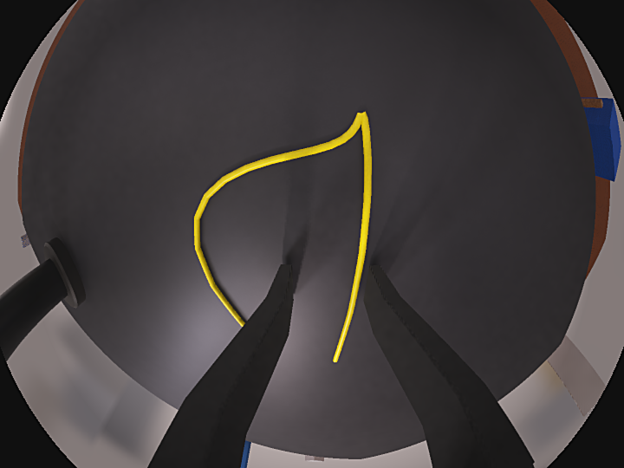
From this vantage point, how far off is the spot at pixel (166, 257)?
10.6 centimetres

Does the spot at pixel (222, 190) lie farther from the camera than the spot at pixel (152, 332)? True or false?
false

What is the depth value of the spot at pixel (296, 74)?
7.2 centimetres

